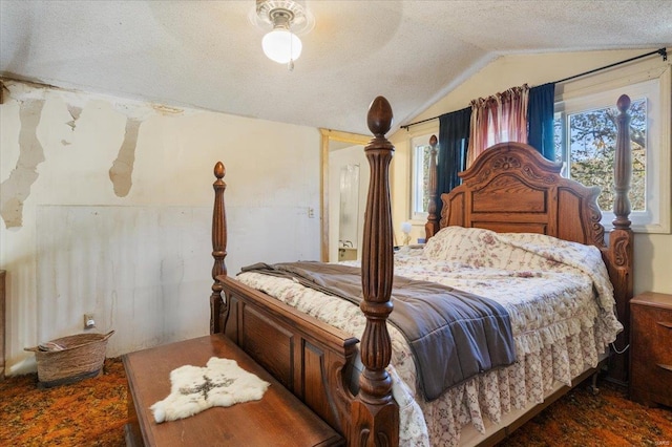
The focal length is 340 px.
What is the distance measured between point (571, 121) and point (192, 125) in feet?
11.2

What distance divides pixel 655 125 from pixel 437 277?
1.95 metres

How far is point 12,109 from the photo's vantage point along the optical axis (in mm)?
2574

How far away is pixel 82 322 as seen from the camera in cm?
283

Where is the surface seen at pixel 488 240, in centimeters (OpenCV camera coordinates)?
(128, 15, 288)

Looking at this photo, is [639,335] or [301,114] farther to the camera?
[301,114]

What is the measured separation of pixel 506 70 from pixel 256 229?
117 inches

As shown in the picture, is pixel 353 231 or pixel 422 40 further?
pixel 353 231

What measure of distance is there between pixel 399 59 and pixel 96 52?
2.36m

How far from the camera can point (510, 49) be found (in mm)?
3115

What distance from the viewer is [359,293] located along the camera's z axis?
162cm

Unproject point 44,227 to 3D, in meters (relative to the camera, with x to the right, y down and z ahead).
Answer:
(-2.28, 0.03, 2.70)

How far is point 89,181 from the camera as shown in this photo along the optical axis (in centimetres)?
286

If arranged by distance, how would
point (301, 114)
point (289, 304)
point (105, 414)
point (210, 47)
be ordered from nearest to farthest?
point (289, 304), point (105, 414), point (210, 47), point (301, 114)

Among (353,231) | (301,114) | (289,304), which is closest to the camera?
(289,304)

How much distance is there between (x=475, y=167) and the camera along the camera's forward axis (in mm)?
3418

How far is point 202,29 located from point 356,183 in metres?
3.53

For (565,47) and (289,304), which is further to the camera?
(565,47)

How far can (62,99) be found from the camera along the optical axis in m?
2.75

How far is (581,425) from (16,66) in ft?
14.4

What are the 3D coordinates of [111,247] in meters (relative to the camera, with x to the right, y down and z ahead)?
(-1.93, 0.20, 2.96)

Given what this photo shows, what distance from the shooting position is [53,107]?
2715 mm

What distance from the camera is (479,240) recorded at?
2.93 meters
